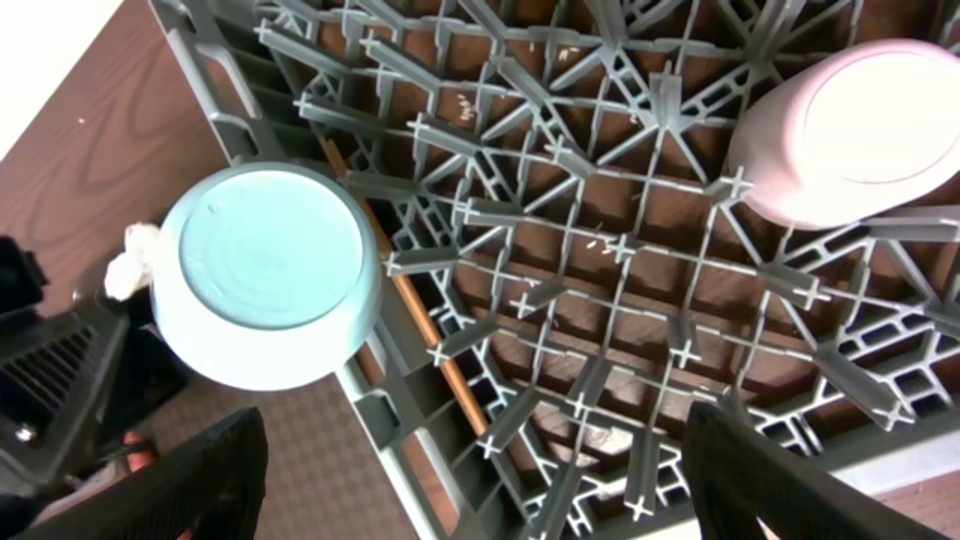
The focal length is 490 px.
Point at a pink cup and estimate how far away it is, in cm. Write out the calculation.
Location: (855, 128)
Endpoints: (823, 60), (877, 214)
Apparent size = sqrt((877 - 823)^2 + (214 - 60)^2) = 163 px
Real size ≈ 6.1 cm
Distance = focal length * real size / apparent size = 490 * 6.1 / 163 = 18.3 cm
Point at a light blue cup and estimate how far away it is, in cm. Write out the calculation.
Location: (264, 278)
Endpoints: (171, 347), (359, 208)
Apparent size = sqrt((359 - 171)^2 + (347 - 208)^2) = 234 px
Real size ≈ 11.1 cm
Distance = focal length * real size / apparent size = 490 * 11.1 / 234 = 23.2 cm
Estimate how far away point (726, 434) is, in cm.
7.8
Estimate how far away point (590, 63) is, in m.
0.287
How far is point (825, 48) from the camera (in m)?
0.250
